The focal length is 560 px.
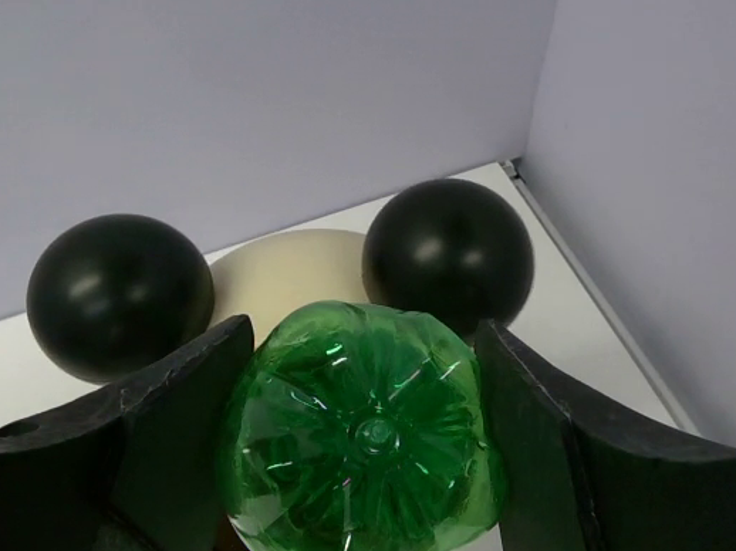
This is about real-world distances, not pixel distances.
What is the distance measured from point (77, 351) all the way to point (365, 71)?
0.423 m

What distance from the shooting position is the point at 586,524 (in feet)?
0.215

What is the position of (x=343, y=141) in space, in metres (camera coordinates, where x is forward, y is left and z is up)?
(0.617, 0.027, 0.149)

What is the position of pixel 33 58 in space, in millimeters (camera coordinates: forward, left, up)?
(441, 265, 172)

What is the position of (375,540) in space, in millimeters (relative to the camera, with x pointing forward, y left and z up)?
(105, -2, -50)

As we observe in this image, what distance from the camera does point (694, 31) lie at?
419 mm

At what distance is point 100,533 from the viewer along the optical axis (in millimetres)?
74

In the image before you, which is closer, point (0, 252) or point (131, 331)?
point (131, 331)

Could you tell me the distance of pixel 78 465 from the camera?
0.068m

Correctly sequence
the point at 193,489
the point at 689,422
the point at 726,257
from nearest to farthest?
the point at 193,489, the point at 726,257, the point at 689,422

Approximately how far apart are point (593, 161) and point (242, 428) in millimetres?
583

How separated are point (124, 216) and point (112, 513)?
17.8 centimetres

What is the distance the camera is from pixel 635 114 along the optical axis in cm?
51.4

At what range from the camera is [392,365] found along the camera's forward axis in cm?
11.7

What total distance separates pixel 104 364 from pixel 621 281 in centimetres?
56.4

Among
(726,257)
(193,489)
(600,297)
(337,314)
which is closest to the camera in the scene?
(193,489)

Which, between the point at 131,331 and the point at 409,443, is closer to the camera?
the point at 409,443

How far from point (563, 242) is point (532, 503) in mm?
633

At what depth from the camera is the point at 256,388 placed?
11.8cm

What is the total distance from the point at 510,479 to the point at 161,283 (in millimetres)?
163

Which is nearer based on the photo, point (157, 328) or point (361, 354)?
point (361, 354)

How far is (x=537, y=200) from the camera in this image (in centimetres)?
75.3

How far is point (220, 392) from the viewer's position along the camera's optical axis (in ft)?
0.401
